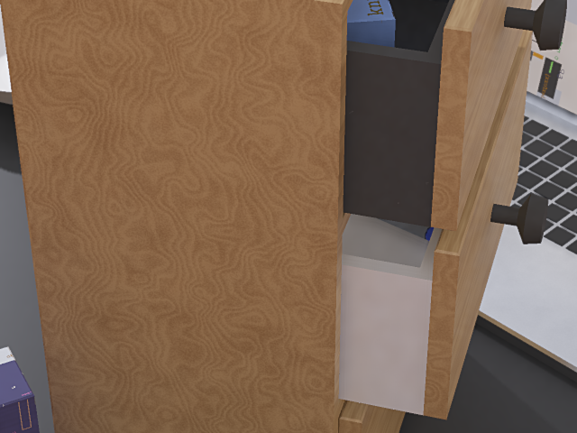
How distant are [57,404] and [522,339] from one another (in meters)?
0.327

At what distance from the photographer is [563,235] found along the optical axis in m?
1.123

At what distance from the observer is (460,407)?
3.300 feet

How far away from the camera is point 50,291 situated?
2.679 ft

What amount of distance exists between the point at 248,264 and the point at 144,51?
0.120 metres

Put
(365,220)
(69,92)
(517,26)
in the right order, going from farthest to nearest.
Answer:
(365,220), (517,26), (69,92)

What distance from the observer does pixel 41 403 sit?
1.009 metres

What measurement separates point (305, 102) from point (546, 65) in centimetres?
57.2

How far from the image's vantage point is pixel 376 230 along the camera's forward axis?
934mm

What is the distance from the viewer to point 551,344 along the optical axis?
3.394 feet

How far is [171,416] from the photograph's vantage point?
0.846 m

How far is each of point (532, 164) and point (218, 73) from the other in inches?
20.90

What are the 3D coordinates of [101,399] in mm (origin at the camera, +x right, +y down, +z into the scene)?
(-99, 97, 854)

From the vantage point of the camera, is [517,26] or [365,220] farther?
[365,220]

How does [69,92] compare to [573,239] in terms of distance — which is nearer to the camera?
[69,92]

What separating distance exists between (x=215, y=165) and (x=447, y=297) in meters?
0.128

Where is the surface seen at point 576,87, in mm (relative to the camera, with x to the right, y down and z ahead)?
(219, -99, 1224)

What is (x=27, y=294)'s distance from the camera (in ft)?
3.589

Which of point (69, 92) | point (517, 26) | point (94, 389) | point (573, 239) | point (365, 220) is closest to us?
point (69, 92)

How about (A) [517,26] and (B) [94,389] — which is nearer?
(A) [517,26]

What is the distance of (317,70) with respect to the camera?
691mm

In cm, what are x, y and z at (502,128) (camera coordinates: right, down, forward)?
(11.2, -4.6, 83.9)

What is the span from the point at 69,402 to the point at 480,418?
0.274 metres
